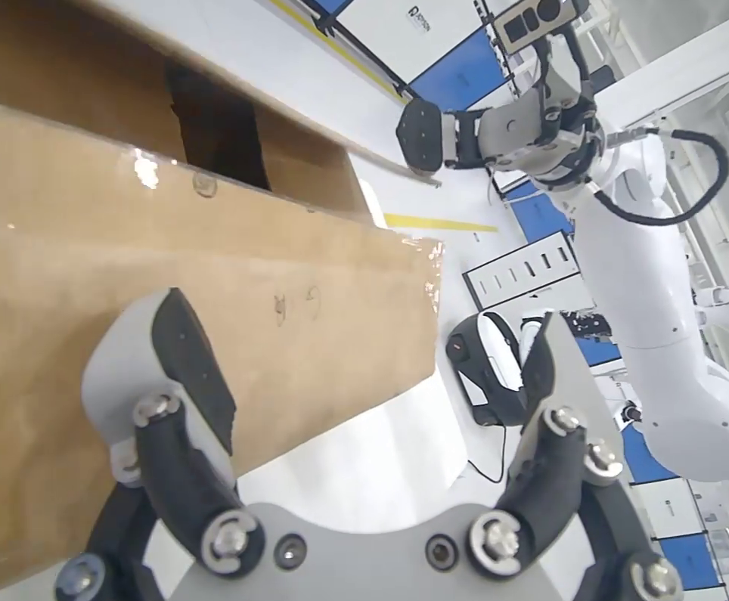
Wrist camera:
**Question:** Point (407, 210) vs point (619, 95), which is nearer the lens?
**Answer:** Point (407, 210).

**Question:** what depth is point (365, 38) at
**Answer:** 9.0 ft.

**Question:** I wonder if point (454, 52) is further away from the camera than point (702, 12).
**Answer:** No.

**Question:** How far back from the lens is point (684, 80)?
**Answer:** 12.6 ft.

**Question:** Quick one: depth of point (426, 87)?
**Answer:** 11.6 ft.

